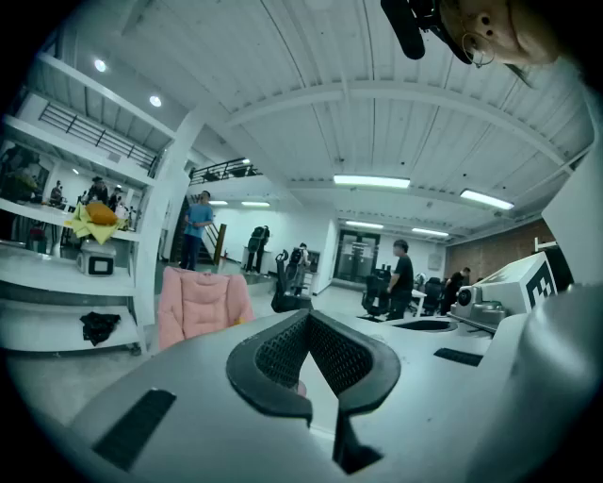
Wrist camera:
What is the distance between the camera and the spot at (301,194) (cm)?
approximately 415.7 cm
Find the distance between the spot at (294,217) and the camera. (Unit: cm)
approximately 451.8 cm
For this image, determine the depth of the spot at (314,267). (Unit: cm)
approximately 407.3 cm
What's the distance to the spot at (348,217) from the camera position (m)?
approximately 4.729 m
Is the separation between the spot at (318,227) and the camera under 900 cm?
yes
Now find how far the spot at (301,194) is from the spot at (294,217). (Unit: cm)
approximately 75.8 cm
